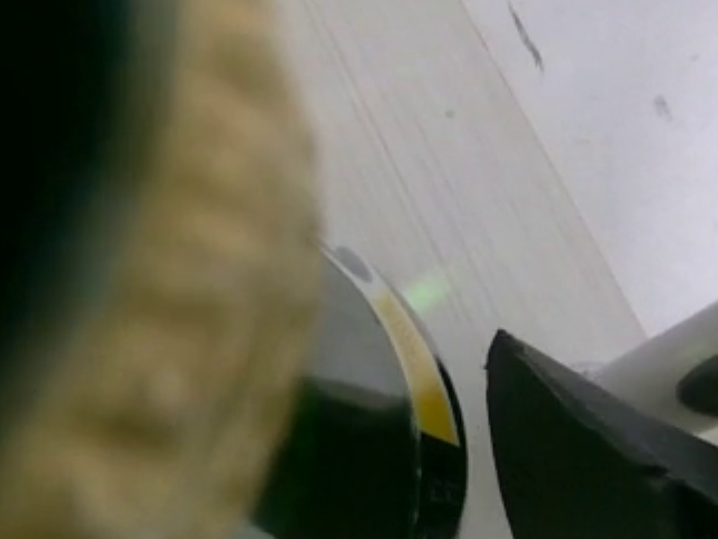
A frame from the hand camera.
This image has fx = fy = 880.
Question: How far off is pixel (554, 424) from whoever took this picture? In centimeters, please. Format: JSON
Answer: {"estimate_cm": 11.6}

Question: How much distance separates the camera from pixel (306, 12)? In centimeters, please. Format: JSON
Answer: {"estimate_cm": 21.7}

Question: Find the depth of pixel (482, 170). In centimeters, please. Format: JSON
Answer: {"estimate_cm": 20.9}

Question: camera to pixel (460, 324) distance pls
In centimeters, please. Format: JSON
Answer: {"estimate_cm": 19.9}

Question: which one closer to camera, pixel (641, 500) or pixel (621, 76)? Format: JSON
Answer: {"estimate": "pixel (641, 500)"}

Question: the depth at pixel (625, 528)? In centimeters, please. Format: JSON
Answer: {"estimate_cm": 9.4}

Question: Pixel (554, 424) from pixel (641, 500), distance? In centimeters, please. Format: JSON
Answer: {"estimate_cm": 2.6}

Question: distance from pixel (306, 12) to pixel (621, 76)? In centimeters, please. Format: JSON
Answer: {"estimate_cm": 12.1}

